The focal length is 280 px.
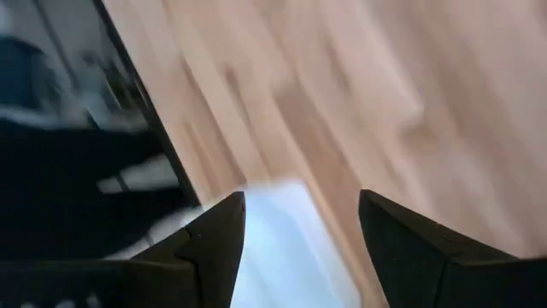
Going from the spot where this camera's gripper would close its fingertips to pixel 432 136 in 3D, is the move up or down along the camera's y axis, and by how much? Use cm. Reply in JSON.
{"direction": "up", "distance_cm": 3.6}

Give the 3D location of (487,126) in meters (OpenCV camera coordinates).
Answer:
(0.178, -0.025, 0.235)

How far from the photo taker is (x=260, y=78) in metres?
0.335

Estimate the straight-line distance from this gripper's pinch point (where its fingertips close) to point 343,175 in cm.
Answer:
20.2

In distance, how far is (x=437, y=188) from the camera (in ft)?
0.854

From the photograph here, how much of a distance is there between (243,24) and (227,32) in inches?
0.97

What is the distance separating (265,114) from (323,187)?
0.112 metres

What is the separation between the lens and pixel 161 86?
420 mm

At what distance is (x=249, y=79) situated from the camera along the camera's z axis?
0.342m

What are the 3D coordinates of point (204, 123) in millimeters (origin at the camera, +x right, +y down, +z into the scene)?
(-105, -44, 389)

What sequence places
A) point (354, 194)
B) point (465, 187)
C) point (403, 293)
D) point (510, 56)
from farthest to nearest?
point (354, 194) → point (465, 187) → point (510, 56) → point (403, 293)

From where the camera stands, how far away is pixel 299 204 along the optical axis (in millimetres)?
333

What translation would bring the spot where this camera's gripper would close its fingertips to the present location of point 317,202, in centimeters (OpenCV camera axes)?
(3.3, 3.6, 21.3)

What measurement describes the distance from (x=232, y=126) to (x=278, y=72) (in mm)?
95

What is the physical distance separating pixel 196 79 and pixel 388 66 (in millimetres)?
252

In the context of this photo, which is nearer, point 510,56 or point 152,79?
point 510,56

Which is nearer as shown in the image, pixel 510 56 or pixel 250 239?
pixel 510 56

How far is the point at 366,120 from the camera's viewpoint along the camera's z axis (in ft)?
0.927

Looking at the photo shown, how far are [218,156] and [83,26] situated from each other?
193.3 centimetres

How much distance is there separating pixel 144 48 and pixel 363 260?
16.99 inches

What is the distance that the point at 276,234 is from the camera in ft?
1.170

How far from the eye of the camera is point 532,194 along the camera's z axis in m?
0.227

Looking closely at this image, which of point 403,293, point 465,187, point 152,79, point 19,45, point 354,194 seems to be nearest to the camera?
point 403,293

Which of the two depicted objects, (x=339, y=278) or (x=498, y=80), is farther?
(x=339, y=278)

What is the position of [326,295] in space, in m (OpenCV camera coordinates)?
(0.056, 0.170, 0.333)

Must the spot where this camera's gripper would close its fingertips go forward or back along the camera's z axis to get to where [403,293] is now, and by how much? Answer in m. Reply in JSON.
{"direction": "back", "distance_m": 0.034}

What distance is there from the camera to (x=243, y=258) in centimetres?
38.9
